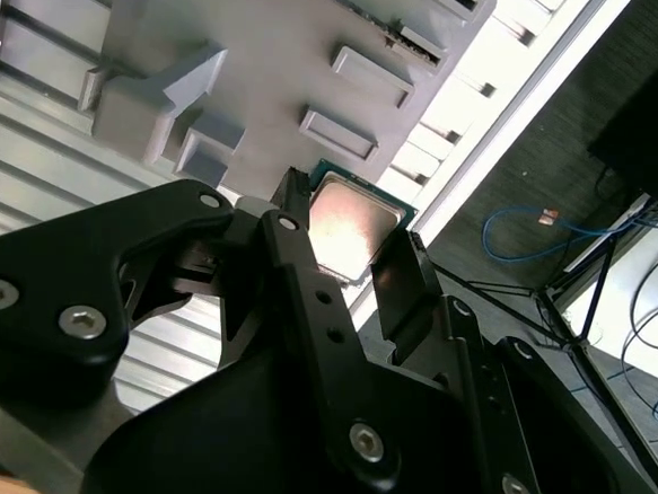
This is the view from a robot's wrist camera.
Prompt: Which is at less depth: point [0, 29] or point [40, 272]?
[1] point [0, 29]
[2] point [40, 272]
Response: [2] point [40, 272]

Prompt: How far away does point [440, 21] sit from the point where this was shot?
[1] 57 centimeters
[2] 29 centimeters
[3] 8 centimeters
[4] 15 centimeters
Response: [2] 29 centimeters

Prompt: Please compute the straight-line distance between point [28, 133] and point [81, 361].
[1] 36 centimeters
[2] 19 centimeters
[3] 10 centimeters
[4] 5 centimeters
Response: [1] 36 centimeters

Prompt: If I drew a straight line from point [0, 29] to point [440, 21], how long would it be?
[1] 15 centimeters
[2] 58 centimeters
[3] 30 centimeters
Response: [3] 30 centimeters

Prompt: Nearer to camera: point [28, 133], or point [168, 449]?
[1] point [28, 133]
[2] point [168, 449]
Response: [2] point [168, 449]

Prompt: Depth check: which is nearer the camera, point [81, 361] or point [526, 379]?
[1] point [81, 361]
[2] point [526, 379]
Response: [1] point [81, 361]

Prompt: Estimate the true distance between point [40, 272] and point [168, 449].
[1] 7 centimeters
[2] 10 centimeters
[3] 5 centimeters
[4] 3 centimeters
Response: [4] 3 centimeters

